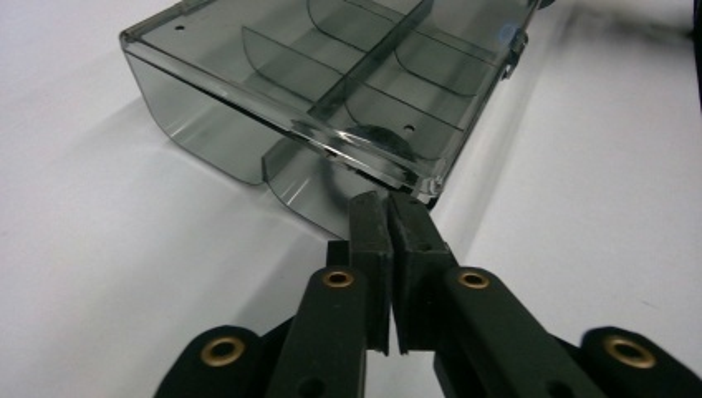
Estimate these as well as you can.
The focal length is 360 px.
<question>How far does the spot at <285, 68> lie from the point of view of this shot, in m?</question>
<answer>0.180 meters.</answer>
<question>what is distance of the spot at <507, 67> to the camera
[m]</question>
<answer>The spot at <507, 67> sits about 0.155 meters away.</answer>
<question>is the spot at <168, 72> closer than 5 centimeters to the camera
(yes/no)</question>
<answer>No.</answer>
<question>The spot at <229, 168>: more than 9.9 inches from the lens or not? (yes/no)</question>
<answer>No.</answer>
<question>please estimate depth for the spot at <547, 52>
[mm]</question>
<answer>About 255 millimeters.</answer>
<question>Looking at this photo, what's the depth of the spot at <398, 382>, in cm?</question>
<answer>Approximately 12.1 centimeters.</answer>
